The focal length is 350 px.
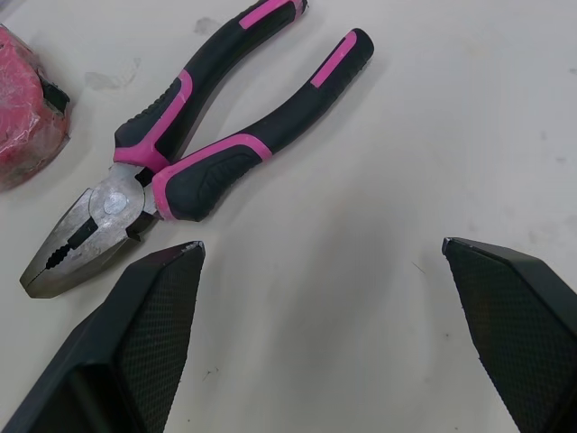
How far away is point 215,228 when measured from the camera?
129 millimetres

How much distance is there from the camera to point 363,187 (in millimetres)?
128

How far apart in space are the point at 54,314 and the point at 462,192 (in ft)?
0.497

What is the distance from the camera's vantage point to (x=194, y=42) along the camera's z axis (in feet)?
0.493

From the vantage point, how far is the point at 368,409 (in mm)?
107

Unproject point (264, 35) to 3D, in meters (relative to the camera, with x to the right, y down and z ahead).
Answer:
(-0.011, -0.073, 0.144)

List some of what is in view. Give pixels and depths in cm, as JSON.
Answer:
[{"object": "pliers", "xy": [199, 153], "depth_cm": 12.5}]

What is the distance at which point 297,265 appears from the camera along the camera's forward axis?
0.123 meters

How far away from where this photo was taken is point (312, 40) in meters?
0.146

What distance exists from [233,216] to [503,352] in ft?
0.297

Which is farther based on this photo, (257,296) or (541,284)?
(257,296)

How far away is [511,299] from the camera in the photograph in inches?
2.81

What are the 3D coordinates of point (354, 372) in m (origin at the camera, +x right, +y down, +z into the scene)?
(0.020, 0.049, 0.111)

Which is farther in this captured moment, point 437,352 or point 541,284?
point 437,352

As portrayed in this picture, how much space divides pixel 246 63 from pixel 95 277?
0.102 m

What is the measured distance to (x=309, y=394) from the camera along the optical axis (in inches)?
4.35

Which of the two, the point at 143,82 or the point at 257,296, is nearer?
the point at 257,296

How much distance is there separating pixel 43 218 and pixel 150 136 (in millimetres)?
56
